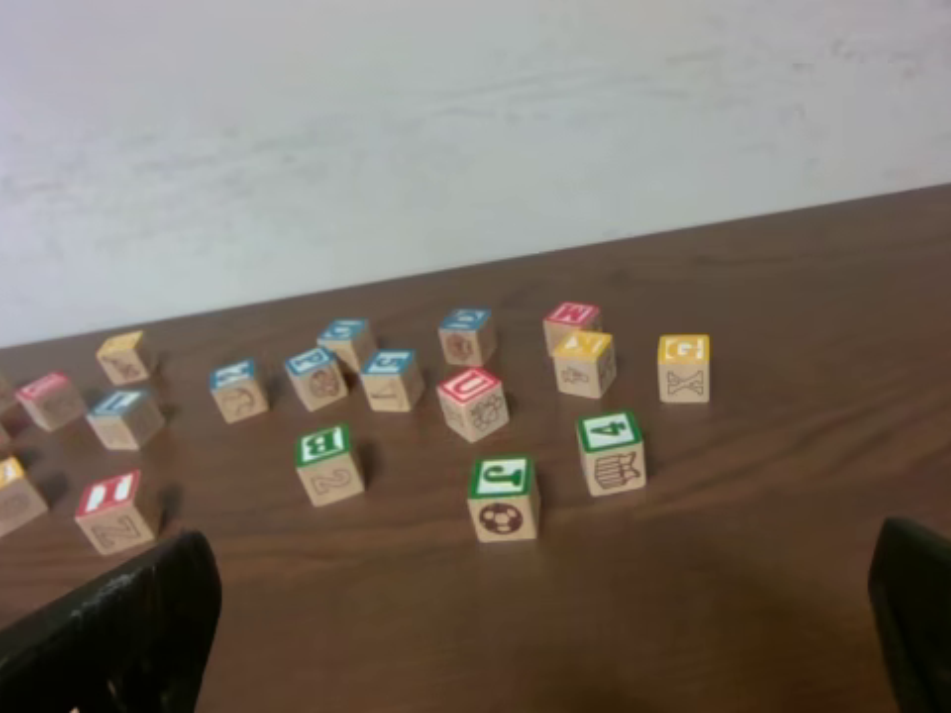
From the lens, the cube at pixel [611, 438] is about 12.8 inches away.
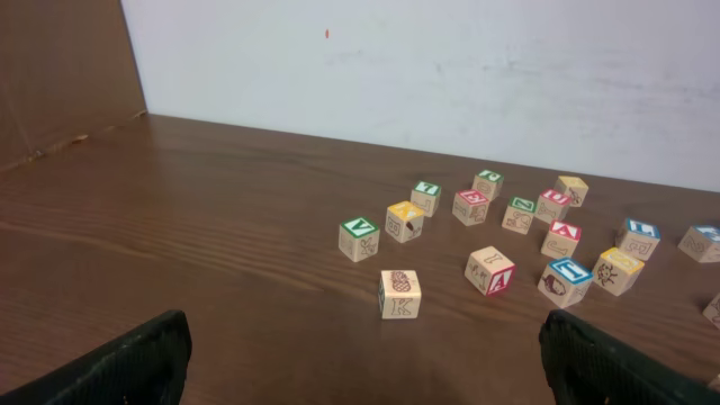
From the lens, the cube at pixel [398, 294] is about 11.6 inches away.
